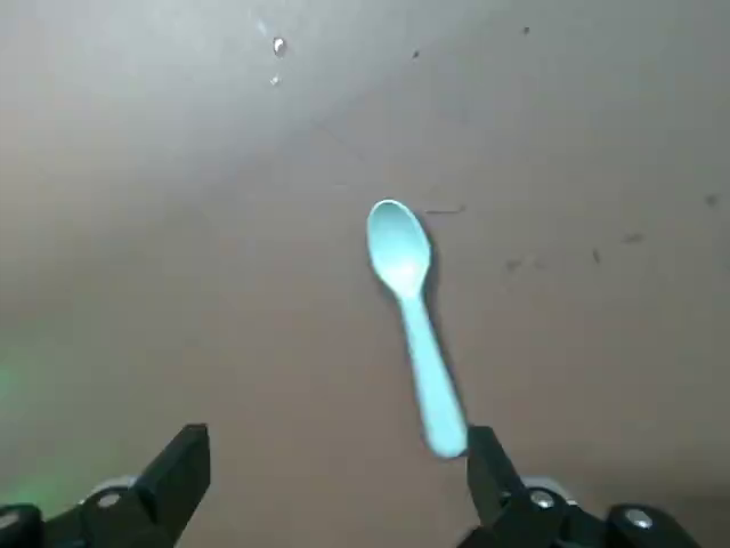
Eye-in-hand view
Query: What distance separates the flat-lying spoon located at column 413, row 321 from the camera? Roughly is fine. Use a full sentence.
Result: The estimated depth of the flat-lying spoon located at column 413, row 321 from the camera is 273 mm.
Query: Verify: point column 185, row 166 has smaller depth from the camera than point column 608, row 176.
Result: no
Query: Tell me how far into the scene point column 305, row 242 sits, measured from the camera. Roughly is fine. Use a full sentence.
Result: Point column 305, row 242 has a depth from the camera of 285 mm.
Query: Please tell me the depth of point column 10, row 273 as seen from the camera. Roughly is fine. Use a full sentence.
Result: The camera is separated from point column 10, row 273 by 366 mm.
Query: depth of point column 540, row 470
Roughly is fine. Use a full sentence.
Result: Relative to the camera, point column 540, row 470 sits at a depth of 270 mm.
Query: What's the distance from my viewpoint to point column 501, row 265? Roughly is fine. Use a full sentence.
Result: The depth of point column 501, row 265 is 253 mm.
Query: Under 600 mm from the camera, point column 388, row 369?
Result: yes
